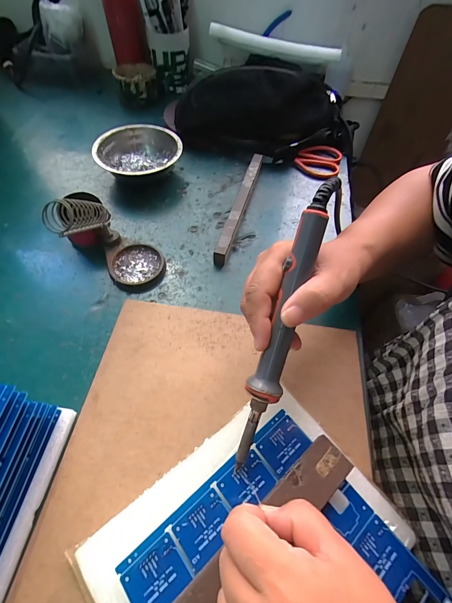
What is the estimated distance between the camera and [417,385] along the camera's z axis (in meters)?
0.227

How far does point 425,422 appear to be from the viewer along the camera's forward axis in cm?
20.9

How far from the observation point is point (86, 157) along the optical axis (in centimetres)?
46.7

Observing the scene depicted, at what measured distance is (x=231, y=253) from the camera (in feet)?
1.247

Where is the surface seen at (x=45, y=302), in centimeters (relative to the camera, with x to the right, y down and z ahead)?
(-20.8, 0.1, 33.5)

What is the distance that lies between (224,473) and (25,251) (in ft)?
1.163

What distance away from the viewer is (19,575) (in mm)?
209

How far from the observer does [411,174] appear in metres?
0.321

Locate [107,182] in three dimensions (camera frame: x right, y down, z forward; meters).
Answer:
(-0.181, -0.181, 0.443)

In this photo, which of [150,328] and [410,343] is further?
[150,328]

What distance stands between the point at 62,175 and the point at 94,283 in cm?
22.5

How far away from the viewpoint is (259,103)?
44.2 cm

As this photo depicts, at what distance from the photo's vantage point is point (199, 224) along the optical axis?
0.405 m

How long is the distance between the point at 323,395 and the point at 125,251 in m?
0.286

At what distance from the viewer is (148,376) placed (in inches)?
11.39

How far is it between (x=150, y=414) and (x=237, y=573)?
146mm

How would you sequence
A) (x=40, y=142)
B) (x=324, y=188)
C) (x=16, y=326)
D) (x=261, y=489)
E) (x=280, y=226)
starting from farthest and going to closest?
(x=40, y=142) > (x=280, y=226) > (x=16, y=326) > (x=261, y=489) > (x=324, y=188)

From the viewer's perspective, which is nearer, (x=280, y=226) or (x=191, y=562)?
(x=191, y=562)

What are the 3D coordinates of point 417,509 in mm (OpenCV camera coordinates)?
(156, 169, 235)

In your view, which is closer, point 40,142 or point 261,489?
point 261,489

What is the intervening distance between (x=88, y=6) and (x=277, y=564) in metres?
0.833

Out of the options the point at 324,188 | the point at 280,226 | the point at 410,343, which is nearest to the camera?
the point at 324,188

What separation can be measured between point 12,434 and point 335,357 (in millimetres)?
289
